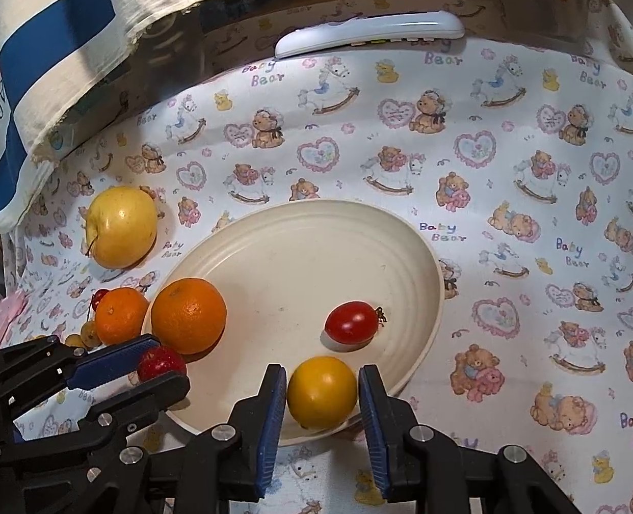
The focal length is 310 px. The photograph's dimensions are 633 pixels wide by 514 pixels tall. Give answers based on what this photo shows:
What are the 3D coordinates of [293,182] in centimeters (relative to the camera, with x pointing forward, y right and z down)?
(28.1, -2.1, -6.9)

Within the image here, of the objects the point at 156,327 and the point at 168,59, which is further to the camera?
the point at 168,59

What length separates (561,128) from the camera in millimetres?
183

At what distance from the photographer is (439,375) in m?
0.15

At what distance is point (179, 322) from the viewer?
0.17m

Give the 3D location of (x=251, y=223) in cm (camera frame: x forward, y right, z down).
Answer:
(26.3, -5.6, -2.9)

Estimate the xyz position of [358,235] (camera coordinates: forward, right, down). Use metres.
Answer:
(0.232, 0.031, -0.017)

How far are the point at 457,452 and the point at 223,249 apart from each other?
9.03 inches

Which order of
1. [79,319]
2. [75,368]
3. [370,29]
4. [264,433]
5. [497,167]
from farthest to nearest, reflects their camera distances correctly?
[79,319] > [497,167] > [370,29] > [75,368] > [264,433]

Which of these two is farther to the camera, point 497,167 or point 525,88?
point 497,167

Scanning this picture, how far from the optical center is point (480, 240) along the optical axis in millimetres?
222

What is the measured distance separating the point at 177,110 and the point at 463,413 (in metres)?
0.32

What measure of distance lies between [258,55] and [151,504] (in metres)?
0.36

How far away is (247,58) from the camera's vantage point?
0.954ft

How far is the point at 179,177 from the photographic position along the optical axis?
0.30 metres

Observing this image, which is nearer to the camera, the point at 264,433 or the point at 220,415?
the point at 264,433

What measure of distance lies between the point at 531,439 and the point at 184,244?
33.7 cm

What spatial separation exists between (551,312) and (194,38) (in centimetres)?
39.1

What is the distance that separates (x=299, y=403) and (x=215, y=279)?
155 mm

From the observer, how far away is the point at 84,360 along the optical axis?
0.12 m

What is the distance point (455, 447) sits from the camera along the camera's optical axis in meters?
0.07

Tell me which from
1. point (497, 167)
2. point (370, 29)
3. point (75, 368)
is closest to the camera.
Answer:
point (75, 368)

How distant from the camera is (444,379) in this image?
14.5cm
